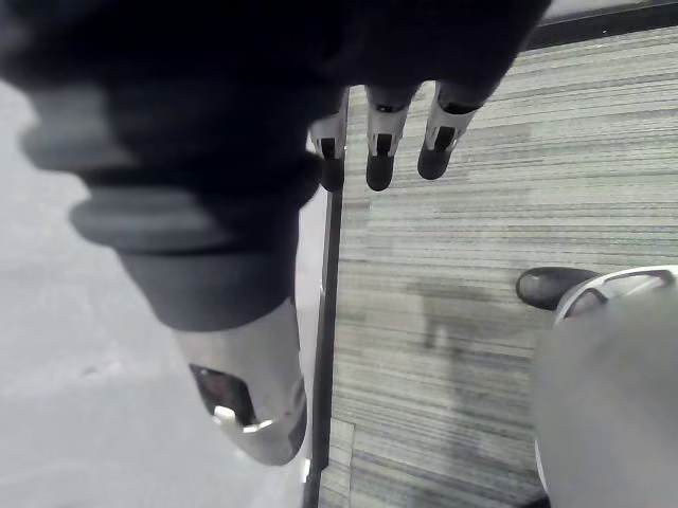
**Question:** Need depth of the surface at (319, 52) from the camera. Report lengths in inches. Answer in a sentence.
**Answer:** The surface at (319, 52) lies at roughly 2.0 inches from the camera.

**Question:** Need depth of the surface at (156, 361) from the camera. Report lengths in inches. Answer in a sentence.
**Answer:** The surface at (156, 361) lies at roughly 12.1 inches from the camera.

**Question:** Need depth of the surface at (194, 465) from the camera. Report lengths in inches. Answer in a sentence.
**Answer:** The surface at (194, 465) lies at roughly 13.9 inches from the camera.

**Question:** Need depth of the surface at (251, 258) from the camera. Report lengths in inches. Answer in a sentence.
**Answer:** The surface at (251, 258) lies at roughly 2.4 inches from the camera.

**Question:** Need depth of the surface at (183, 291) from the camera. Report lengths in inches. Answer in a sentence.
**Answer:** The surface at (183, 291) lies at roughly 2.4 inches from the camera.

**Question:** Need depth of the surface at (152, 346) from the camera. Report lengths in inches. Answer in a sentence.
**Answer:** The surface at (152, 346) lies at roughly 11.9 inches from the camera.

